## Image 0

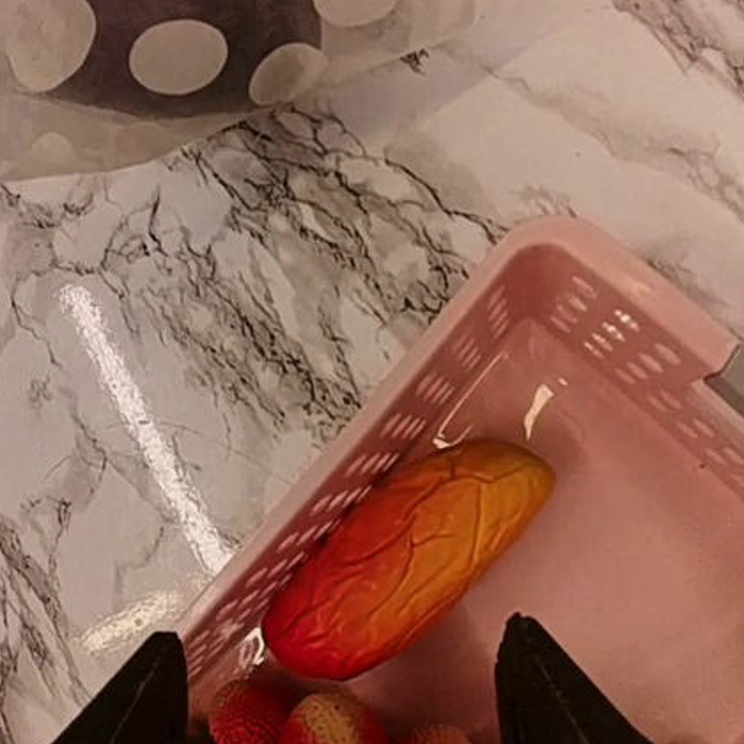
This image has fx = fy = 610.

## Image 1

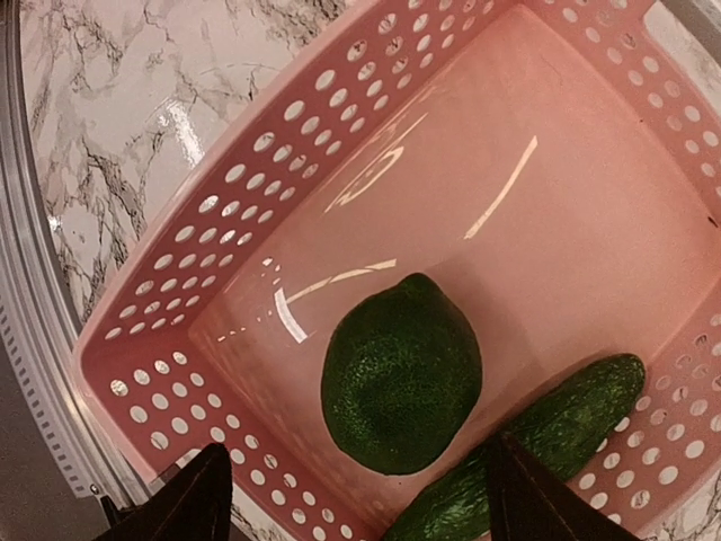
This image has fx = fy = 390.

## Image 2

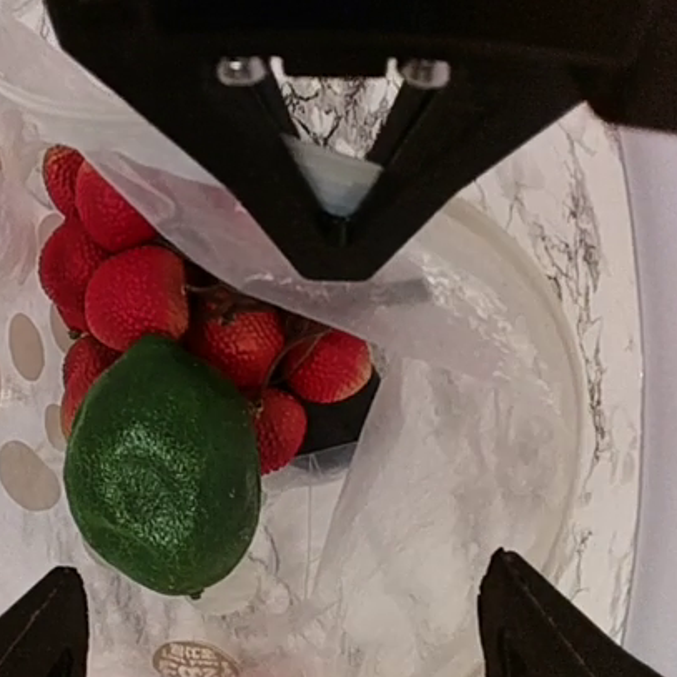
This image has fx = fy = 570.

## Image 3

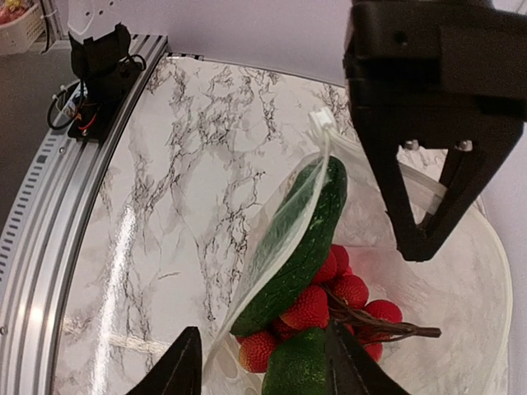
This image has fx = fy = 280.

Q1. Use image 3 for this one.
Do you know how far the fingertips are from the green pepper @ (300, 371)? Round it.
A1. It's 4 in.

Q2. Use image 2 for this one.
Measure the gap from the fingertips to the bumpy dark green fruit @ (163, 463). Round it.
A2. 3 in away.

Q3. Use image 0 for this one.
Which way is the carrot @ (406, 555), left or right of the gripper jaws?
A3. Right, no doubt.

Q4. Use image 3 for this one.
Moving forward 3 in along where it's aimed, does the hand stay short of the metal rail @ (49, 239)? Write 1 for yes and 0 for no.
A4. 1

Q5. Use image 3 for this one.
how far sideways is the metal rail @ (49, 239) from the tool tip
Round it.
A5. Should be 11 in to the left.

